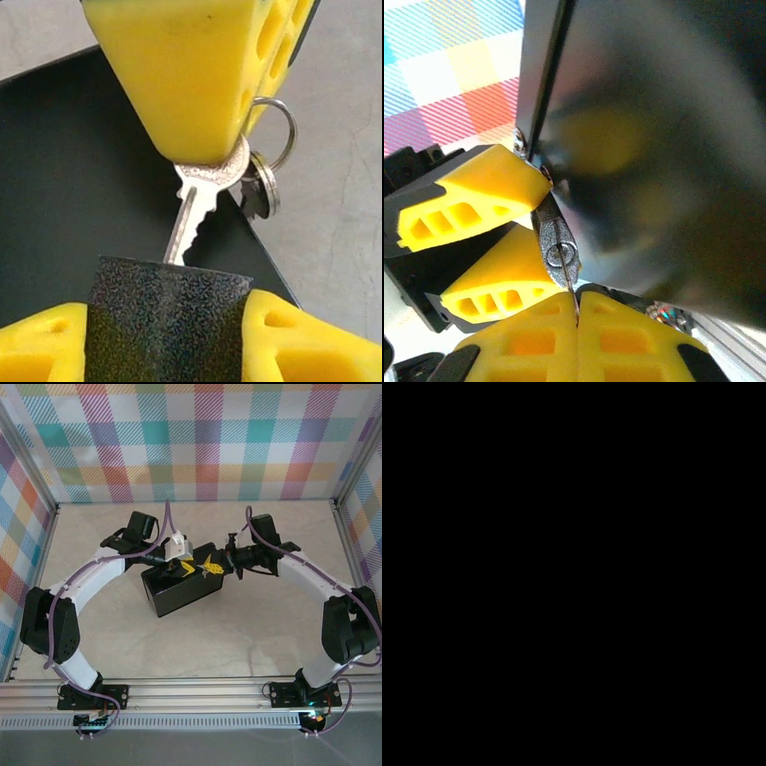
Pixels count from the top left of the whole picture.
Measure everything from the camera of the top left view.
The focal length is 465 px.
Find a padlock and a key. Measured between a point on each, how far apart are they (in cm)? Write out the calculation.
Padlock: pixel (165, 321), depth ≈ 8.3 cm
Key: pixel (189, 221), depth ≈ 10.0 cm
Difference across the image ≈ 1.6 cm
Depth difference = 10.0 - 8.3 = 1.7 cm
Distance = √(difference across the image² + depth difference²) = √(1.6² + 1.7²) = 2.3 cm
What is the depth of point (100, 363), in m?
0.070
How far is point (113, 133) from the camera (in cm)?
13.1
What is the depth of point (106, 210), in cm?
12.0
